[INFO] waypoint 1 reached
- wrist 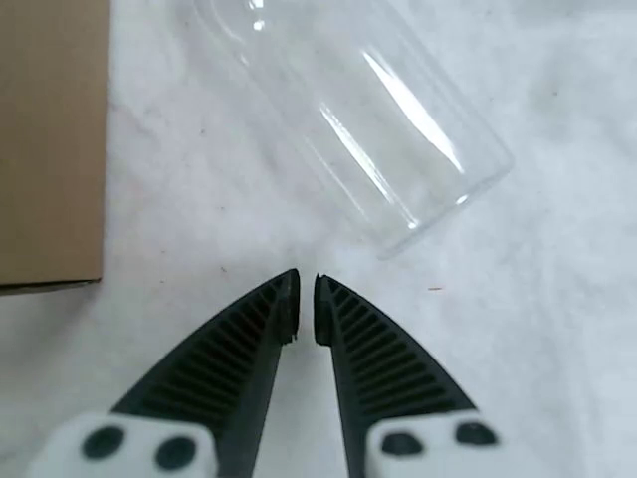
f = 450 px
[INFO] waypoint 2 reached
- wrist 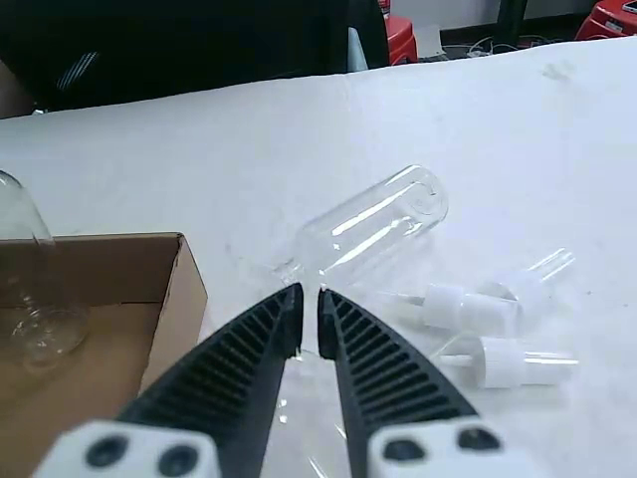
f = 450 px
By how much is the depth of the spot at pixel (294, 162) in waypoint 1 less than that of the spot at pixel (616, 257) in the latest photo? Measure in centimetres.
15.0 cm

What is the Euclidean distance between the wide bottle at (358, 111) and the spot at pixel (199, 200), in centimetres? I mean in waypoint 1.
about 6.6 cm

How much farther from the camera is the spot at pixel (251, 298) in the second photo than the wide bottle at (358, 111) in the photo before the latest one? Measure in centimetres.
15.4 cm

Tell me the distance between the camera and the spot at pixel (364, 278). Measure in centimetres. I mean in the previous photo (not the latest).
about 16.0 cm

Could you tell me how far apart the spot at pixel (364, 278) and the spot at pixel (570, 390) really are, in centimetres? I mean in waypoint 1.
about 8.1 cm

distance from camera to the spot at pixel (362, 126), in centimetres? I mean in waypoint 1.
about 16.1 cm

